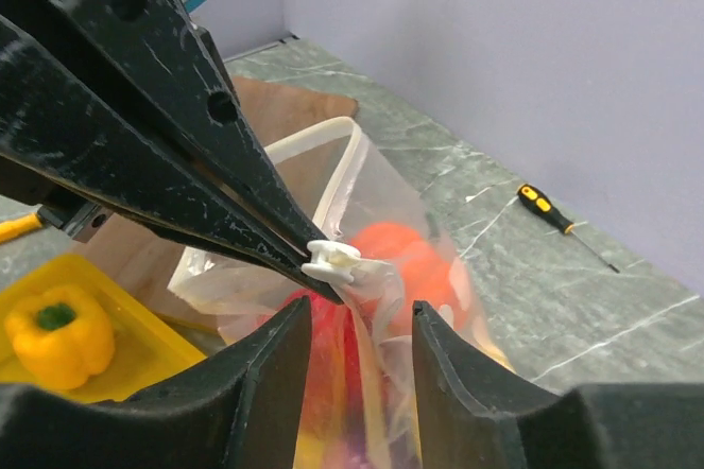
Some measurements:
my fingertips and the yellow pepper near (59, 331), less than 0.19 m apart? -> No.
